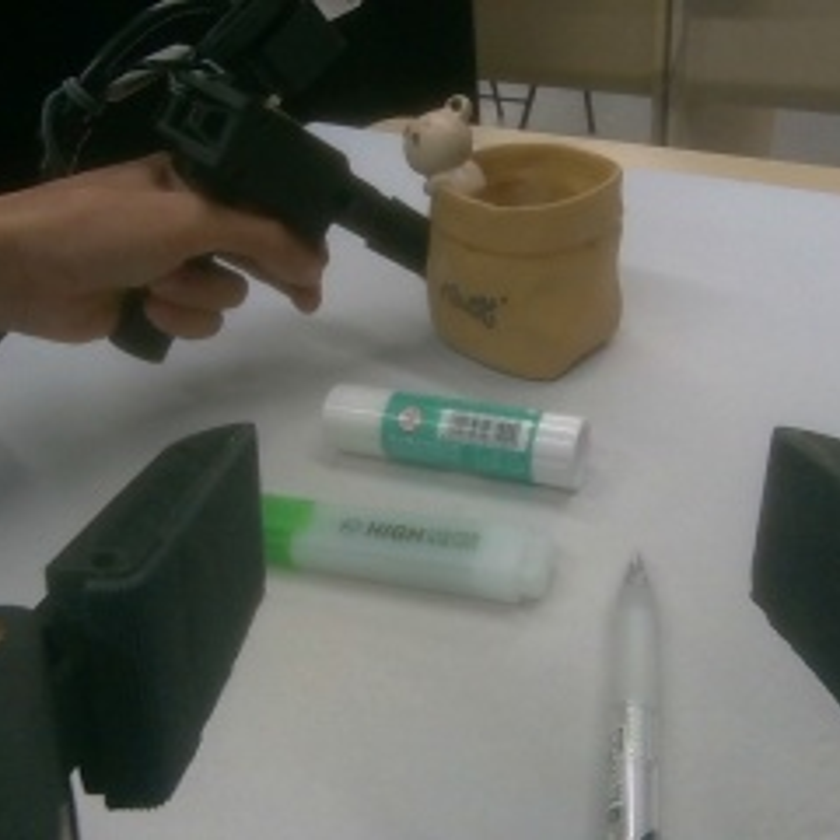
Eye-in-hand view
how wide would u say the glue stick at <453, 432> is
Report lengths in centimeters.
2.5 centimeters

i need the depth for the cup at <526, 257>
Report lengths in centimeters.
28.7 centimeters

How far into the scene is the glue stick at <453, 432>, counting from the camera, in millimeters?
266 millimeters

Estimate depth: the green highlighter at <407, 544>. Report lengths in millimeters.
235 millimeters

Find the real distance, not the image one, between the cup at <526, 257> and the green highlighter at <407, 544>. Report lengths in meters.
0.120 meters

